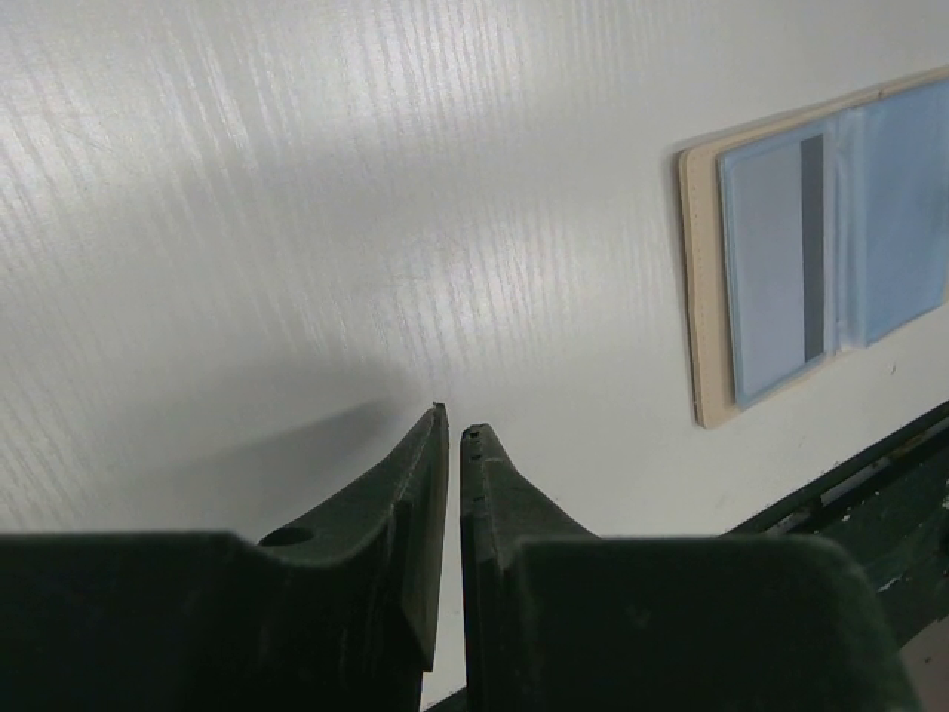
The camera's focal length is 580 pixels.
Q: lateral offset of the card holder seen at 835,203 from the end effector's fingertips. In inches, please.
Approximately 5.6in to the right.
